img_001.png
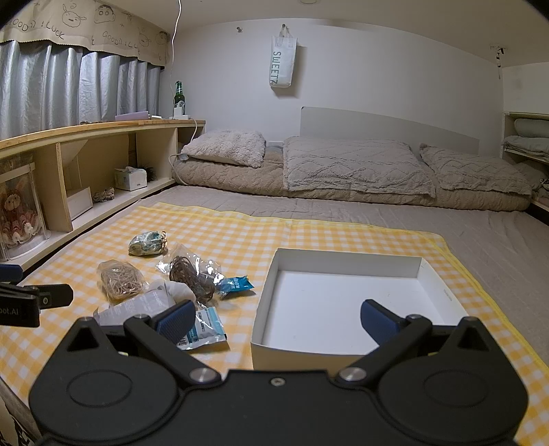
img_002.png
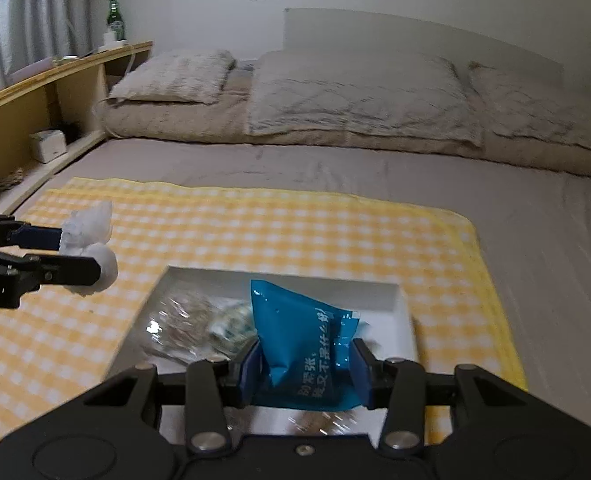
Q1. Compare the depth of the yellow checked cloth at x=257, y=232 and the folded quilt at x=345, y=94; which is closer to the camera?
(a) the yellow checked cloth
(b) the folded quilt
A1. (a) the yellow checked cloth

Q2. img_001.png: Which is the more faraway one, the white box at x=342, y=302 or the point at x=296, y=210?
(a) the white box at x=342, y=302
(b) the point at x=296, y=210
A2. (b) the point at x=296, y=210

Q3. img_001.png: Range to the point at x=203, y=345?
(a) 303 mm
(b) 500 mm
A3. (a) 303 mm

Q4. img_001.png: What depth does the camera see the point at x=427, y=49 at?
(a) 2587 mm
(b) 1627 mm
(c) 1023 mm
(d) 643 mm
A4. (c) 1023 mm

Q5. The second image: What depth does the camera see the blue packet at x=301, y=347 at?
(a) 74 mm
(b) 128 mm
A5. (b) 128 mm

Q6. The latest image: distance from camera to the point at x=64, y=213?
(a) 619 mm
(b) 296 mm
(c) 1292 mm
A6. (a) 619 mm

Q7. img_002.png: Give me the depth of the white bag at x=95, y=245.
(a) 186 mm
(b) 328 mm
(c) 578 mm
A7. (a) 186 mm

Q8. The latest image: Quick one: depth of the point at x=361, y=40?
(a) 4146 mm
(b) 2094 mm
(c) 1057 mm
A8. (c) 1057 mm

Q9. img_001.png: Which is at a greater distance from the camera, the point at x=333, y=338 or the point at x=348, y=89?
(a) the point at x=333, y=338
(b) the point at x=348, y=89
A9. (b) the point at x=348, y=89

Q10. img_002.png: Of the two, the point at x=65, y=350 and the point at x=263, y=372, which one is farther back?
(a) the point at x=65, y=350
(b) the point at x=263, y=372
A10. (a) the point at x=65, y=350

